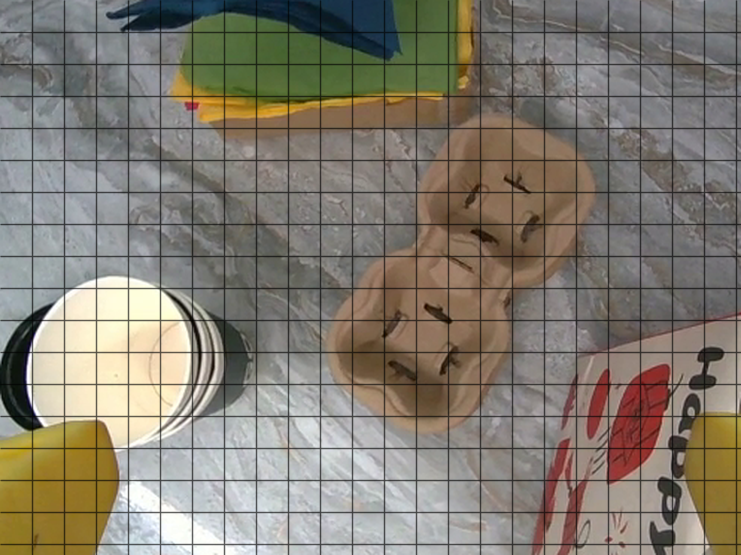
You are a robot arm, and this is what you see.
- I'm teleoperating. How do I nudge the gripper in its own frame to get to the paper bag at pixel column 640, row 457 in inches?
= 3.4 right, 3.6 down, 3.2 forward
